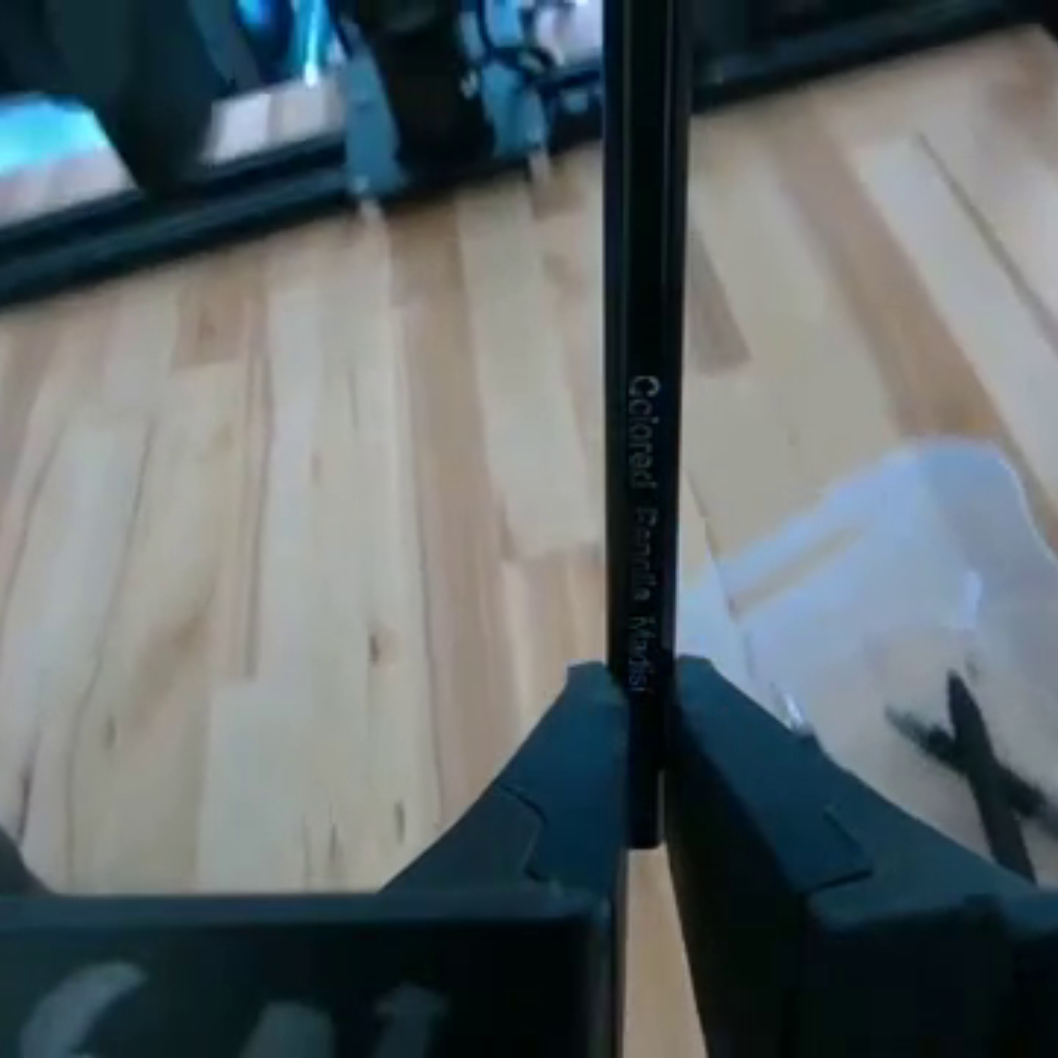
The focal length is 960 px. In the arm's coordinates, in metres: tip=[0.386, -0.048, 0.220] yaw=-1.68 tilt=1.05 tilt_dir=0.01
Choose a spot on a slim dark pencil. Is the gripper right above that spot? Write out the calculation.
Slim dark pencil: pixel (636, 442)
Going straight down, the gripper lands at: (637, 703)
Error right in the picture ≈ 0.005 m
Error up in the picture ≈ 0.008 m
Picture right, in the arm's axes = (cos(yaw), sin(yaw)) = (cos(-1.68), sin(-1.68)) = (-0.109, -0.994)
Picture up, in the arm's axes = (-sin(yaw), cos(yaw)) = (0.994, -0.109)
Move = error right · picture right + error up · picture up = 0.005 · (-0.109, -0.994) + 0.008 · (0.994, -0.109) = (0.007, -0.006) m
Goal = tip + move = (0.386, -0.048) + (0.007, -0.006) = (0.393, -0.054) m
Distance to move = √(0.007² + (-0.006)²) = 0.009 m
Lined up (within 0.02 m)? 0.009 < 0.02, so yes
